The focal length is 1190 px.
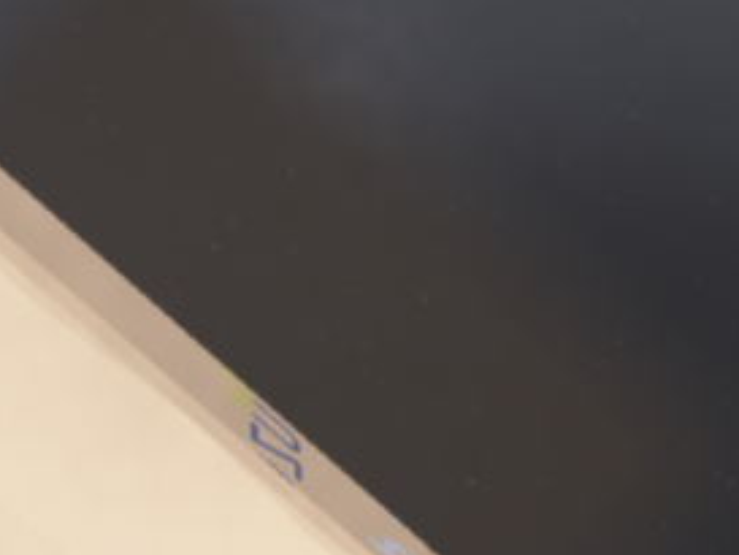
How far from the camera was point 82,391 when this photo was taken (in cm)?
17.2

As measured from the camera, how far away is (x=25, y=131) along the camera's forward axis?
0.920 meters

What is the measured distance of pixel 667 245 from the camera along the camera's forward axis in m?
0.983

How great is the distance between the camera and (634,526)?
1047 millimetres
